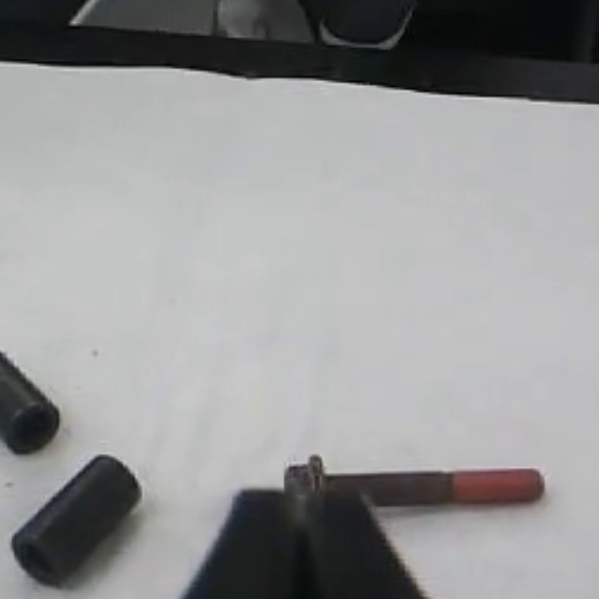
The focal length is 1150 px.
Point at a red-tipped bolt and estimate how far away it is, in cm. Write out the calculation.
Pixel: (408, 486)
Edge pixels: (285, 479), (542, 492)
Apparent span = √((542 − 285)² + (492 − 479)²) = 257 px
True span ≈ 7.7 cm
Depth = focal length × true span / apparent span = 1150 × 7.7 / 257 = 34.5 cm
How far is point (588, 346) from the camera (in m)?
0.41
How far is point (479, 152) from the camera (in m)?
0.52
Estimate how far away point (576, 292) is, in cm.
43.5
